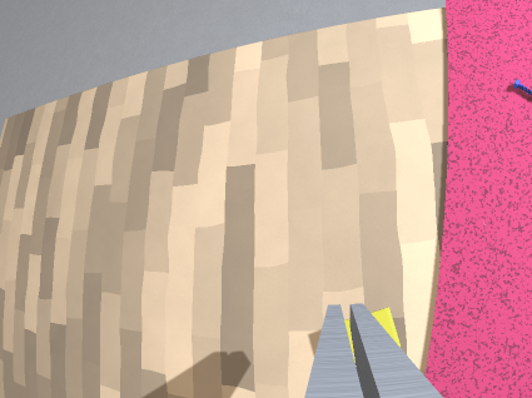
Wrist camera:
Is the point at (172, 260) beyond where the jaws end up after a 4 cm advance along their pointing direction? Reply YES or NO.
YES.

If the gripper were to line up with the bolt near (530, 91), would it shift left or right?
right

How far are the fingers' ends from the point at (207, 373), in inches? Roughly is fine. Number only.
4

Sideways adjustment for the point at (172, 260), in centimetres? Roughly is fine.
9 to the left

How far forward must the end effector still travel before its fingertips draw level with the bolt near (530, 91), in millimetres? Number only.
61

